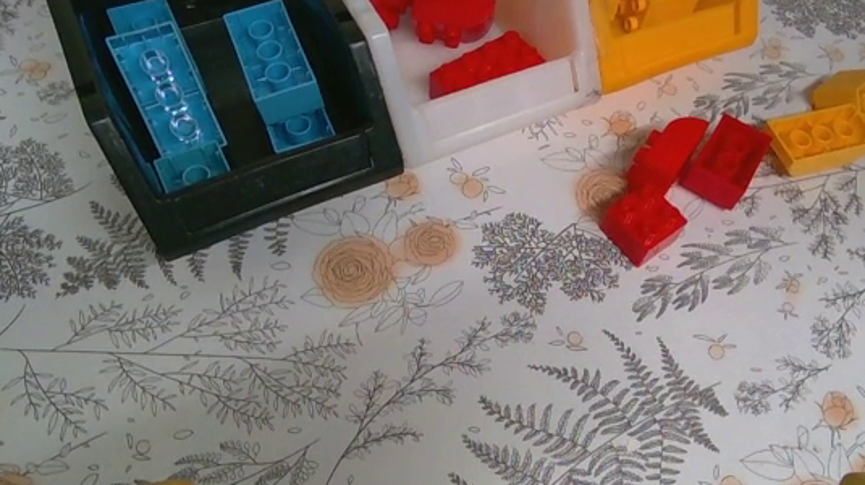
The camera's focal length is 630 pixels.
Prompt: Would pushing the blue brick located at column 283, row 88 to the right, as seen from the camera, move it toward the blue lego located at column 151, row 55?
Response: no

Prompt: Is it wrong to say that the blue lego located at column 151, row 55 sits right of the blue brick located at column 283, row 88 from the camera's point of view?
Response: yes

